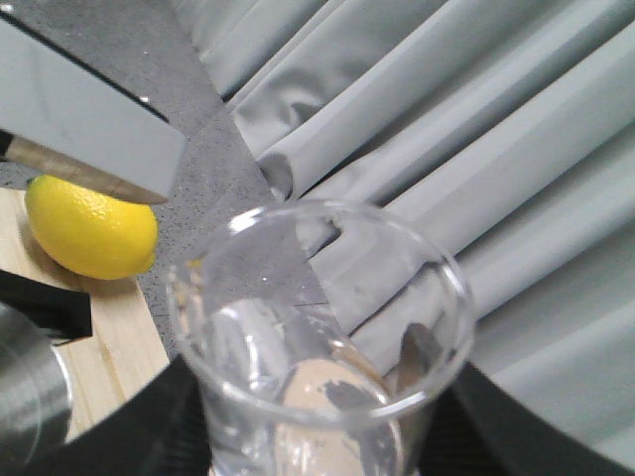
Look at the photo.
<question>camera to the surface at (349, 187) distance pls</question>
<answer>about 26 inches</answer>
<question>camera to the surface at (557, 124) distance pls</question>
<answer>about 21 inches</answer>
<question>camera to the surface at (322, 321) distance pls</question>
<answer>about 5 inches</answer>
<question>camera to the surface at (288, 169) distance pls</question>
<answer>about 27 inches</answer>
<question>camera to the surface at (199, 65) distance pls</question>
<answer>about 31 inches</answer>
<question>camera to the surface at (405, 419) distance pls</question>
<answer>about 3 inches</answer>
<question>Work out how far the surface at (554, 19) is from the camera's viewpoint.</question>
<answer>about 23 inches</answer>
